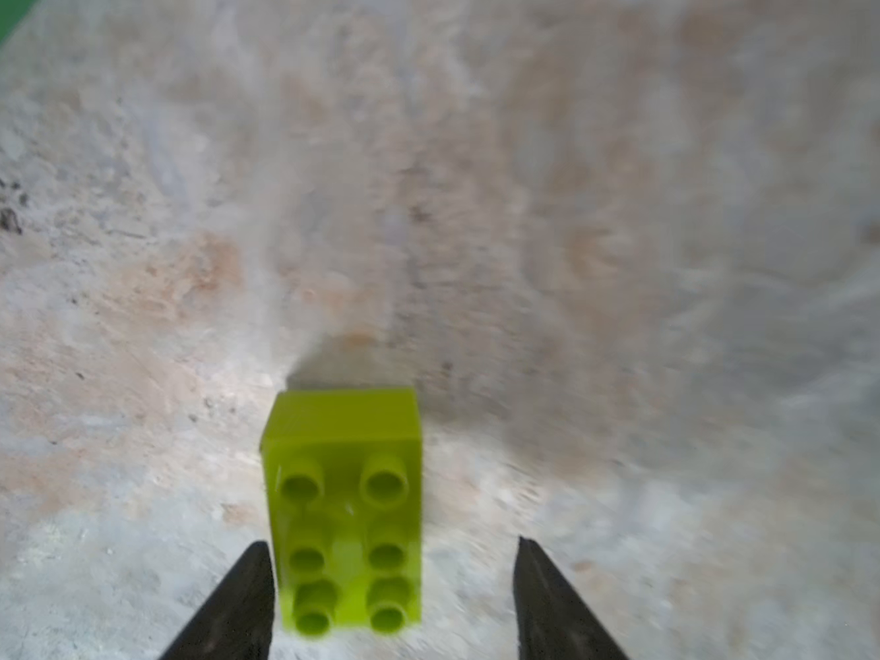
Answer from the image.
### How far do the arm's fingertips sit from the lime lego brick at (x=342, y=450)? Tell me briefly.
The lime lego brick at (x=342, y=450) is located 0.028 m from the end effector's fingertips.

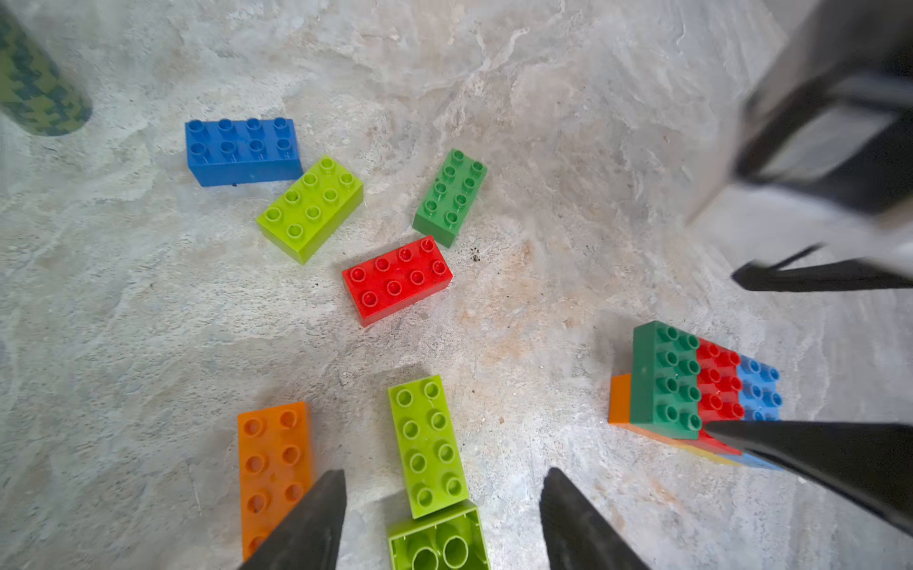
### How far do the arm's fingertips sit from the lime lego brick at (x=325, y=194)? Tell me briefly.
The lime lego brick at (x=325, y=194) is located 0.169 m from the end effector's fingertips.

